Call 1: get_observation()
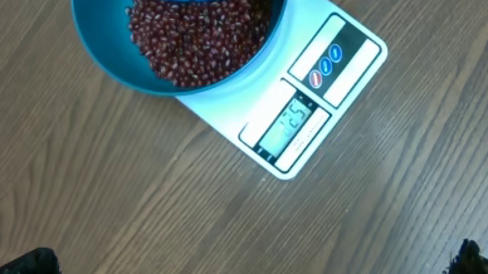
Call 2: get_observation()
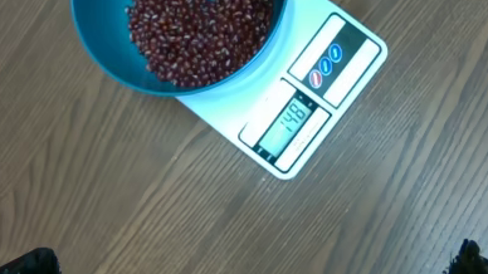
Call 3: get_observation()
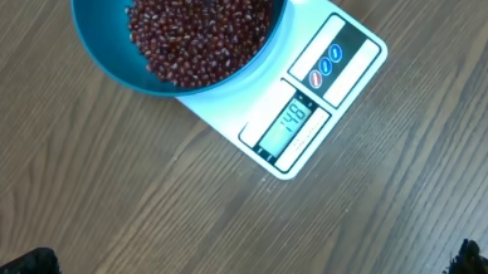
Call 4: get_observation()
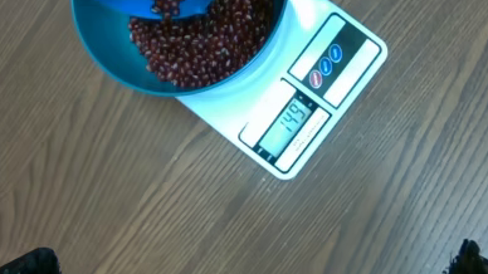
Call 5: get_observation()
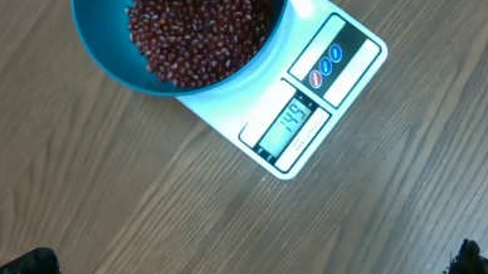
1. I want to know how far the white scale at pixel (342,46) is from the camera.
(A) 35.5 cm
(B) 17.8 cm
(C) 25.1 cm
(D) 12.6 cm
A
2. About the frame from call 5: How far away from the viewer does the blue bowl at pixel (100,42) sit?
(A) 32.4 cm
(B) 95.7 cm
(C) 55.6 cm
A
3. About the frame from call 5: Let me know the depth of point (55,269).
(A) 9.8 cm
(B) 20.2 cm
A
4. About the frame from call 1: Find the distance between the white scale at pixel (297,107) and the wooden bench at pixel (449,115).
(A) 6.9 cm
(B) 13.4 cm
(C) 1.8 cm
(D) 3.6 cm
B
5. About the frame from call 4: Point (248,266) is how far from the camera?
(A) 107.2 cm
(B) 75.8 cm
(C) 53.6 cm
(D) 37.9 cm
D
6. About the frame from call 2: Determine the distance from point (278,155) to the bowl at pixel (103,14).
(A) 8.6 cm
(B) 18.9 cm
B
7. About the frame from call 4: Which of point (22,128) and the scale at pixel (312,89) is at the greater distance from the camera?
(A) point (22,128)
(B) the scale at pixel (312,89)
A
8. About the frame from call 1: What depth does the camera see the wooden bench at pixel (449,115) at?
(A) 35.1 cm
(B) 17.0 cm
A
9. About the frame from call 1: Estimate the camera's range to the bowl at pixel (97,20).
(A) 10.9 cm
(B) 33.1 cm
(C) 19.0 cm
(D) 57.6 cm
B
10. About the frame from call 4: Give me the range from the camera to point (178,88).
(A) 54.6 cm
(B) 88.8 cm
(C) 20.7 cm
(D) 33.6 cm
D
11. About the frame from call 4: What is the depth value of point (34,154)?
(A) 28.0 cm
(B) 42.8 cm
B
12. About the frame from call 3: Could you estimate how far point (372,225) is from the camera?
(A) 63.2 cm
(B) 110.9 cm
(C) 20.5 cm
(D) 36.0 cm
D
